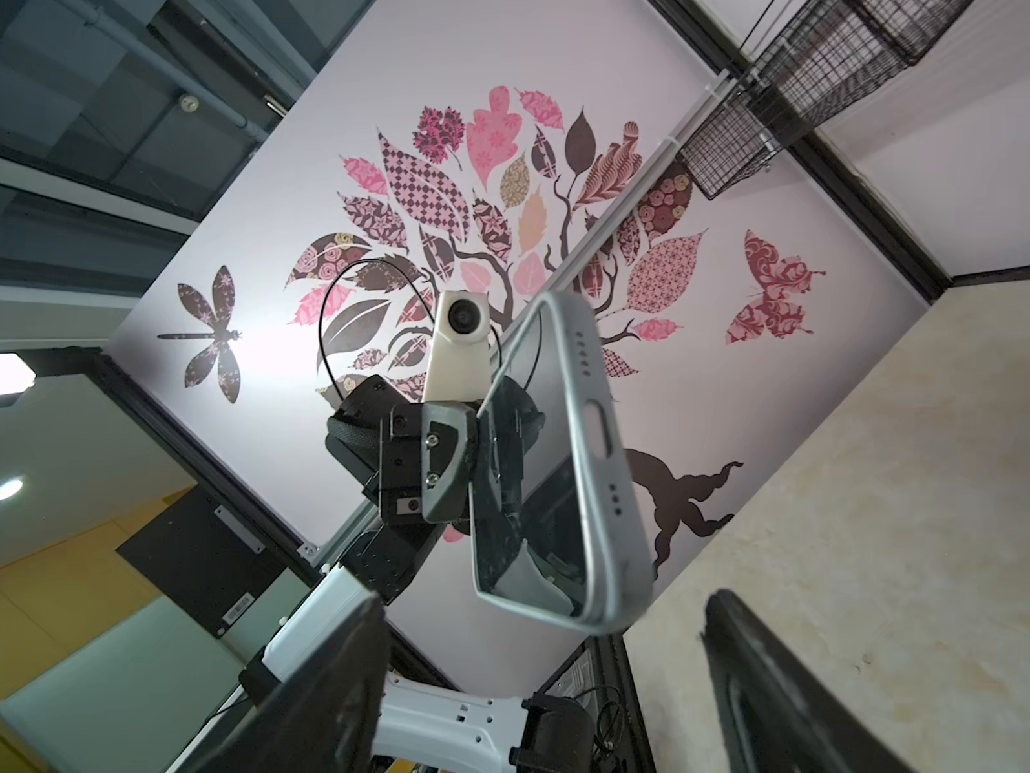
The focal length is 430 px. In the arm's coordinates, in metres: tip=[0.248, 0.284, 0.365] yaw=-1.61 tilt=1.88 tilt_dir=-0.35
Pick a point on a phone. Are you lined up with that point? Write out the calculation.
Phone: pixel (560, 545)
Spot straight below the gripper: (555, 626)
Error right in the image ≈ 0.012 m
Error up in the image ≈ 0.002 m
Image right, in the arm's axes = (cos(yaw), sin(yaw)) = (cos(-1.61), sin(-1.61)) = (-0.039, -0.999)
Image up, in the arm's axes = (-sin(yaw), cos(yaw)) = (0.999, -0.039)
Move = error right × image right + error up × image up = 0.012 × (-0.039, -0.999) + 0.002 × (0.999, -0.039) = (0.002, -0.012) m
New position = tip + move = (0.248, 0.284) + (0.002, -0.012) = (0.250, 0.272) m
Distance to move = √(0.002² + (-0.012)²) = 0.012 m
Lined up (within 0.02 m)? 0.012 < 0.02, so yes
